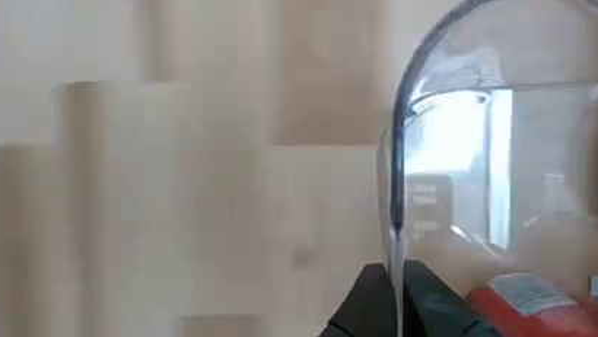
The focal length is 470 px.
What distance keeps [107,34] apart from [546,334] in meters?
0.206

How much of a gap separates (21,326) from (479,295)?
0.652ft

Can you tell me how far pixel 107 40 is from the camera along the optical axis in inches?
8.10

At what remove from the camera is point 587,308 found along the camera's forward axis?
177mm

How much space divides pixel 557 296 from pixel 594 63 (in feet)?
0.323

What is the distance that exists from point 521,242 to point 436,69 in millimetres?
82

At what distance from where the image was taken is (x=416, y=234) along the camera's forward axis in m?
0.196

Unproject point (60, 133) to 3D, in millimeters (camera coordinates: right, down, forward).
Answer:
(-100, -14, 208)

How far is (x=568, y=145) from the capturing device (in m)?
0.192

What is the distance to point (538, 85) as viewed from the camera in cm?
19.2

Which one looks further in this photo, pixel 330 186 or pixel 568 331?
pixel 330 186

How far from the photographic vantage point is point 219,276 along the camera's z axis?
8.04 inches

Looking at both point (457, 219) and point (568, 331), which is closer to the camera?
point (568, 331)

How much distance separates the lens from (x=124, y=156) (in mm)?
206

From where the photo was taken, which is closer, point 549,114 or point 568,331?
point 568,331

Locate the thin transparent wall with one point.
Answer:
[397, 232]

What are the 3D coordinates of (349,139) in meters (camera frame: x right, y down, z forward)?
(0.022, -0.012, 0.199)

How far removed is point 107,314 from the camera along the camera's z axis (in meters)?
0.208
